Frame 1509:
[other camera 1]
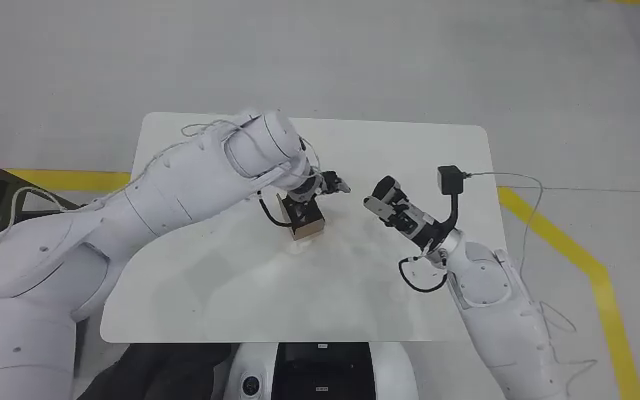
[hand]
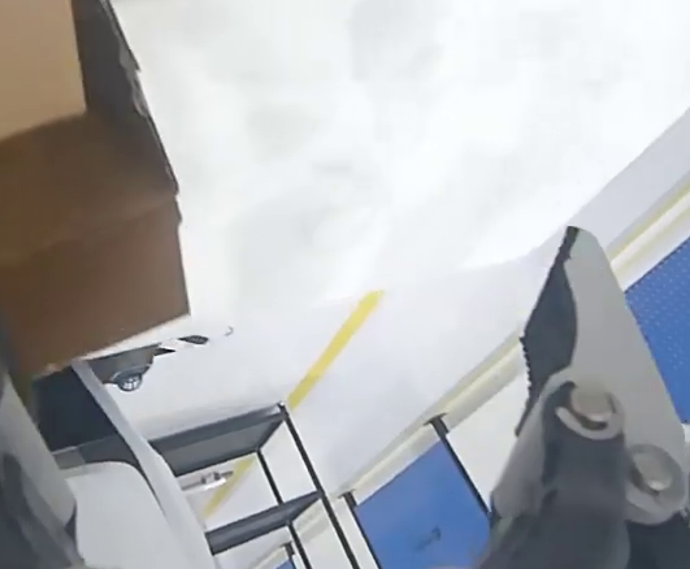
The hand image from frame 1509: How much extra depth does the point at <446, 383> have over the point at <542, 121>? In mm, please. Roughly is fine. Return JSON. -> {"value_mm": 3415}
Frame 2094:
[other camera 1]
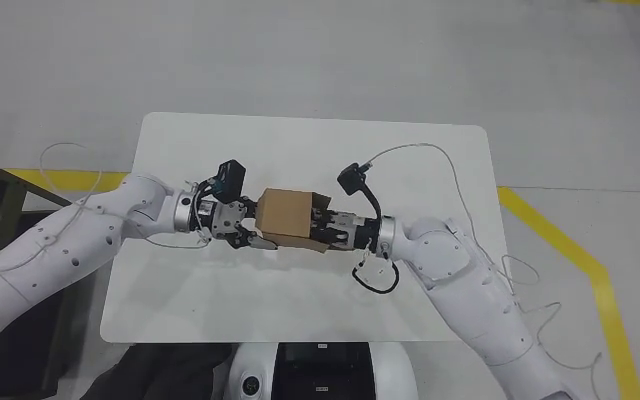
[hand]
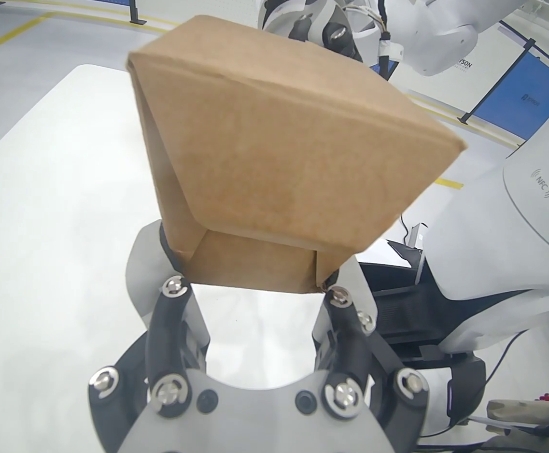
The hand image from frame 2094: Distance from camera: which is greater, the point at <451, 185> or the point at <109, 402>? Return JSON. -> {"value": "point at <451, 185>"}
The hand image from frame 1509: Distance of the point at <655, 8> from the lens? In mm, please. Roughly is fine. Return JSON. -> {"value_mm": 359}
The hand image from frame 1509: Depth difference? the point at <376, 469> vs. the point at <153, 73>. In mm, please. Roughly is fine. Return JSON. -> {"value_mm": 4799}
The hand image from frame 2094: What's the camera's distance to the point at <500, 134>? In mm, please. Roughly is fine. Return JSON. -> {"value_mm": 3531}
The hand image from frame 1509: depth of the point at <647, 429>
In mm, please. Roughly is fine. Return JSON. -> {"value_mm": 92}
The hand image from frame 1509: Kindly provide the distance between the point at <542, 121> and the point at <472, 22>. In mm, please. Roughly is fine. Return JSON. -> {"value_mm": 142}
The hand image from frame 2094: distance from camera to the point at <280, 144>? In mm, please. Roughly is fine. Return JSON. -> {"value_mm": 54}
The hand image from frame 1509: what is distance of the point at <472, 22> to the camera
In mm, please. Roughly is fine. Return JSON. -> {"value_mm": 293}
